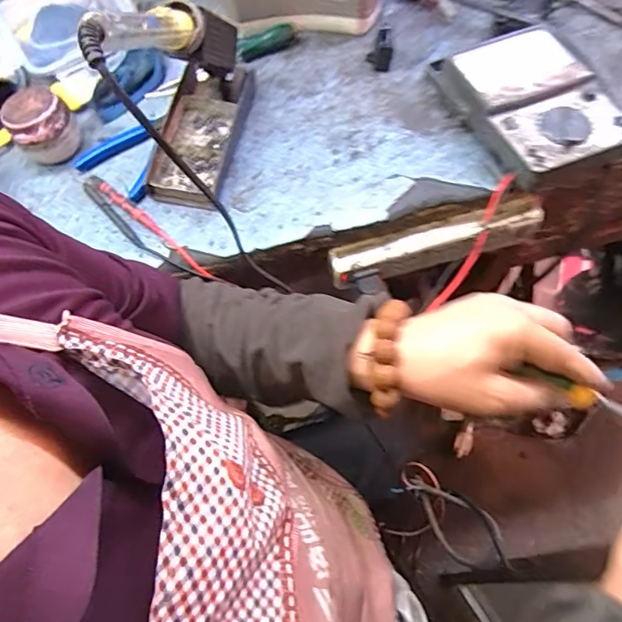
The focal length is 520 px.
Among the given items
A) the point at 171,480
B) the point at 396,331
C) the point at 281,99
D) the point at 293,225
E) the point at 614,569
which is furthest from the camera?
the point at 281,99

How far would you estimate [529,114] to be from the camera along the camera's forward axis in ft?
1.589

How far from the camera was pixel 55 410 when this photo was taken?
0.723 ft

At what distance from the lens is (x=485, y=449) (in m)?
1.175

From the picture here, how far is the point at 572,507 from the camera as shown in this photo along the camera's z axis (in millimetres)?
1125

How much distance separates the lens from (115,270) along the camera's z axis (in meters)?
0.393

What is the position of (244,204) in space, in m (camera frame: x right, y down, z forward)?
(-0.064, -0.102, 0.500)

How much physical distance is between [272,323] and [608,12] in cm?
54.1

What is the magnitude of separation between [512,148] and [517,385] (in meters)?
0.231

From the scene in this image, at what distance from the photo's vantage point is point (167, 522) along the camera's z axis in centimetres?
19.6

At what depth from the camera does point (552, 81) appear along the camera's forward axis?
1.634 ft

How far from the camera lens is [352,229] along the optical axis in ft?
1.597

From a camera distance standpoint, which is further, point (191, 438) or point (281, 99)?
point (281, 99)

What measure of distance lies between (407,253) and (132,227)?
0.266 meters

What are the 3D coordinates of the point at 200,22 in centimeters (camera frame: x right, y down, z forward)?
(-8.8, -23.0, 42.2)

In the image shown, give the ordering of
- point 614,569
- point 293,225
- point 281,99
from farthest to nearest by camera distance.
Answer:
point 281,99, point 293,225, point 614,569

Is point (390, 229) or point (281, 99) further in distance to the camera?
point (281, 99)

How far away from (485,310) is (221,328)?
20.8 centimetres

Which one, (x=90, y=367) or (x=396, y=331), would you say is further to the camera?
(x=396, y=331)

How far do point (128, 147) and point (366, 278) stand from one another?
282 mm

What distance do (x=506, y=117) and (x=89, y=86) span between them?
0.436 m

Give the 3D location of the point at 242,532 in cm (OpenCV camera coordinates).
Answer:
(-3.0, 9.7, 22.5)

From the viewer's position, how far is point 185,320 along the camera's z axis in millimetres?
445
